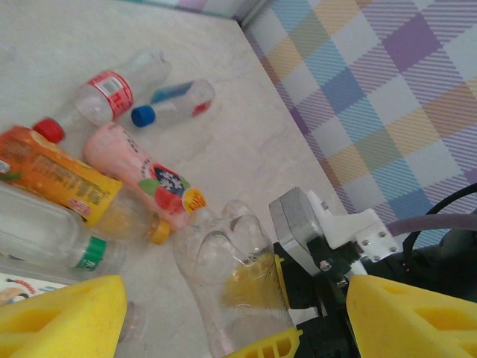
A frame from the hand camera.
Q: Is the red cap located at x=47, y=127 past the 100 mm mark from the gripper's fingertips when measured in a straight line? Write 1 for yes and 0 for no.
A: 1
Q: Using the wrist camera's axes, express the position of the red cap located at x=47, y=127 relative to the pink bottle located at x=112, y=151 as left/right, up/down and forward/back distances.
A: left 63 mm, then up 24 mm, then back 24 mm
